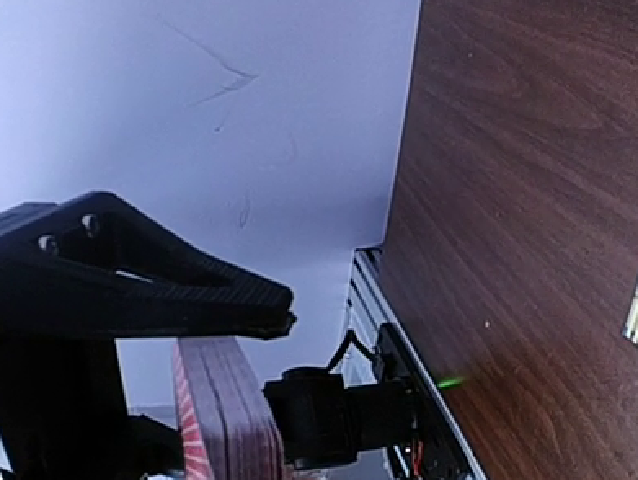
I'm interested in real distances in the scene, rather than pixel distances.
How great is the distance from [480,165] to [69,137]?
0.394 metres

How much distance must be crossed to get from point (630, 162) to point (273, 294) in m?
0.213

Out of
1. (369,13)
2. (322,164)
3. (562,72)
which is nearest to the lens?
(562,72)

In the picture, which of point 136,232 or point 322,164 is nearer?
point 136,232

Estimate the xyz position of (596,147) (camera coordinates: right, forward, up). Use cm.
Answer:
(15.2, 27.6, 5.0)

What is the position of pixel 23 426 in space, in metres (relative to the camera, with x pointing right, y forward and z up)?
(-0.085, 0.138, -0.054)

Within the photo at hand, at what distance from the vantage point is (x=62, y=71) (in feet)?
1.571

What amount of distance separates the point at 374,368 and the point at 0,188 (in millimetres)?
448

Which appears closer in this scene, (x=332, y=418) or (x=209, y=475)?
(x=209, y=475)

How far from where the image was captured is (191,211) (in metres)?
0.592

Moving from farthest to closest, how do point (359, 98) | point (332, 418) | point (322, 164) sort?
1. point (322, 164)
2. point (359, 98)
3. point (332, 418)

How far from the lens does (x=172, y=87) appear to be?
0.514m

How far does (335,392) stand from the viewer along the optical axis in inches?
18.54

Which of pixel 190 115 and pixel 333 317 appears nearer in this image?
pixel 190 115

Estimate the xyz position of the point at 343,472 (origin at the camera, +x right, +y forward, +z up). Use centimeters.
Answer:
(3.7, 74.9, -33.4)

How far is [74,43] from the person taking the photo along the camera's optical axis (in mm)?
466

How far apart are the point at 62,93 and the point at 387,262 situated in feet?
1.225

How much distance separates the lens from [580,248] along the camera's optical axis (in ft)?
0.968

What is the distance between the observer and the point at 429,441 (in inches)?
18.51

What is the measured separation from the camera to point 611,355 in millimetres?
269

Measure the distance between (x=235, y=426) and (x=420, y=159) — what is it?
16.84 inches

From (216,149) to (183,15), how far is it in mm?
144

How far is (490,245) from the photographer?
1.279ft
